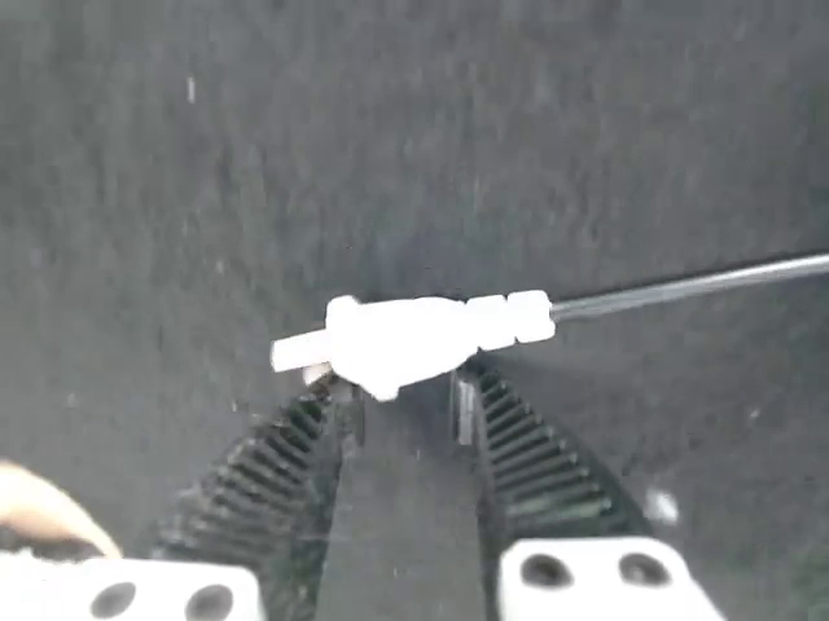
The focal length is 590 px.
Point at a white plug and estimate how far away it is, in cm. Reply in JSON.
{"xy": [381, 346], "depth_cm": 11.1}
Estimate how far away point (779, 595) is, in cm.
14.2
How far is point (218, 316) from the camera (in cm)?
12.4
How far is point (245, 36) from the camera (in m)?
0.10
